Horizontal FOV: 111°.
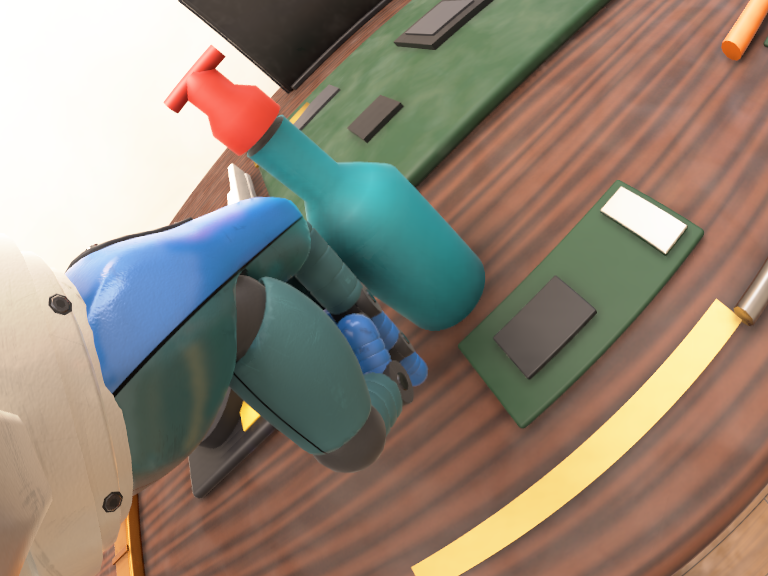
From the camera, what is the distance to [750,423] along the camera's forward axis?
0.101 m

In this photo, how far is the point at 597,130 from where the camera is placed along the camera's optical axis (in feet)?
0.696

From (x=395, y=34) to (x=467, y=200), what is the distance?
364mm

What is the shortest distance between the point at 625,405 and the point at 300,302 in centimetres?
13.9

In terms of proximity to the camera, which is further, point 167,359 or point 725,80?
point 725,80

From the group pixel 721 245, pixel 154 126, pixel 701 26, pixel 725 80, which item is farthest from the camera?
pixel 154 126

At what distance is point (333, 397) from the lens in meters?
0.090

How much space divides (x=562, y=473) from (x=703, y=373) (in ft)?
0.243

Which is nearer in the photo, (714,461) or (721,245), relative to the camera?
(714,461)

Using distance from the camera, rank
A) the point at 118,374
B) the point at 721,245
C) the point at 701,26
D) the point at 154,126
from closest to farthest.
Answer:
1. the point at 118,374
2. the point at 721,245
3. the point at 701,26
4. the point at 154,126

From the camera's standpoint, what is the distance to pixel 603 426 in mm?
142

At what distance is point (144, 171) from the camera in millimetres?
1043

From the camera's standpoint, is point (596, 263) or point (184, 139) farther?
point (184, 139)

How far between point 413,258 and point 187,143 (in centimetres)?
116.0

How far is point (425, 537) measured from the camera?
16.8 centimetres

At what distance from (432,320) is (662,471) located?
0.457ft

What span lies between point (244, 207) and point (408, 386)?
3.28 inches

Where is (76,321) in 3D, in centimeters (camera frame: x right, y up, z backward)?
(-4.5, -0.5, -4.6)

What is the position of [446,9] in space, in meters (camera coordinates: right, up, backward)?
(0.074, 0.332, -0.386)

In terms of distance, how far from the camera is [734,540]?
0.439 meters

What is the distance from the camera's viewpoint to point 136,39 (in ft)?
2.659

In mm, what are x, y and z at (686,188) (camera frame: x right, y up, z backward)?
(158, 52, -159)

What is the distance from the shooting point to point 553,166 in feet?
0.733
